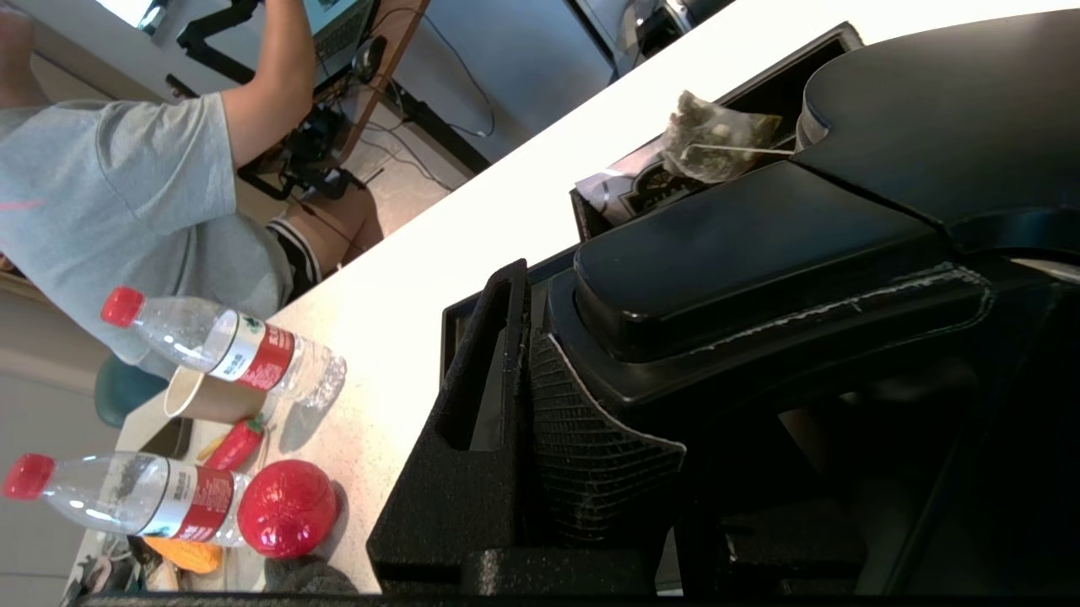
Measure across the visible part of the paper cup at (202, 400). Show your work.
Physical span ≈ 10.1 cm
Edge pixels: (167, 390), (256, 416)
Span in the image = √((256 - 167)² + (416 - 390)²) = 93 px
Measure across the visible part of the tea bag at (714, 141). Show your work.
Physical span ≈ 4.8 cm
Edge pixels: (667, 128), (763, 155)
Span in the image = √((763 - 667)² + (155 - 128)²) = 100 px
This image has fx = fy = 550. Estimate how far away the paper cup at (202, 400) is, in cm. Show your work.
Distance = focal length · physical span / span in the image = 550 · 10.1 / 93 = 59.7 cm
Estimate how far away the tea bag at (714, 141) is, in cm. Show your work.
Distance = focal length · physical span / span in the image = 550 · 4.8 / 100 = 26.4 cm
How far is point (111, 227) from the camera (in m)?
0.794
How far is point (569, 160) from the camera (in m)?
0.503
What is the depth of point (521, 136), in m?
1.930
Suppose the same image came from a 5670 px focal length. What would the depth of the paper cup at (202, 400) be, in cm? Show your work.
Distance = focal length · physical span / span in the image = 5670 · 10.1 / 93 = 615.8 cm
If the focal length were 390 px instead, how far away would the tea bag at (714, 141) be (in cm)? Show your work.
Distance = focal length · physical span / span in the image = 390 · 4.8 / 100 = 18.7 cm
